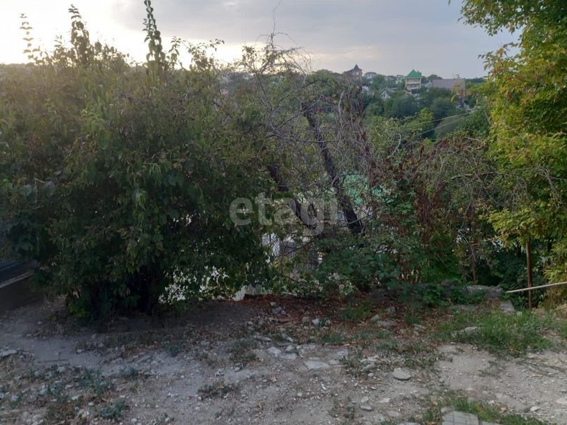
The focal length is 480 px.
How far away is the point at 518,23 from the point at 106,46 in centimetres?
621

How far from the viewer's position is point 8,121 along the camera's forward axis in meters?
4.60

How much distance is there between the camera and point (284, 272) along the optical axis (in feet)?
20.8

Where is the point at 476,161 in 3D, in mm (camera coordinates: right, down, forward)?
(2806, -740, 7000)

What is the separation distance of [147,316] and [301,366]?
198 cm

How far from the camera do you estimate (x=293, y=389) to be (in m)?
3.96

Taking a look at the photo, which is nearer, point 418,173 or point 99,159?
point 99,159

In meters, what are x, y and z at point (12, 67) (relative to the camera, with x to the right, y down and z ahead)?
(-2.74, -1.47, 4.87)

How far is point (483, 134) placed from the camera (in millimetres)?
11625

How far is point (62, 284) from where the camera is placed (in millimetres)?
4710

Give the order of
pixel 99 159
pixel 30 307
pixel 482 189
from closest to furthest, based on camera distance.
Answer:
pixel 99 159 → pixel 30 307 → pixel 482 189

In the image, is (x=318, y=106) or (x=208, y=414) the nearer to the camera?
(x=208, y=414)

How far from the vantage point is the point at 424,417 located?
3.49 metres

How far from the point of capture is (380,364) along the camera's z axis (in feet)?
14.4

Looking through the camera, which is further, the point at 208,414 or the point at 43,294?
the point at 43,294

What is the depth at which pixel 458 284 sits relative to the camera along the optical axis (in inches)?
259

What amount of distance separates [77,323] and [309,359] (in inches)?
103

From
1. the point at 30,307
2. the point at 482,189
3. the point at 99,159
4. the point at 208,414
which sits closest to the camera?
the point at 208,414

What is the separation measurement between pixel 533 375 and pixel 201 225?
336 centimetres

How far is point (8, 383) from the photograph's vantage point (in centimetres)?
413

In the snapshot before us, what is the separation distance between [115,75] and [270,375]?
3.23 metres

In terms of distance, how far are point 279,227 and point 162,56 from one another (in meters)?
2.45

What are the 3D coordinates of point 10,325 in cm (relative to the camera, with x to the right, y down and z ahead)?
(-297, 123, 524)
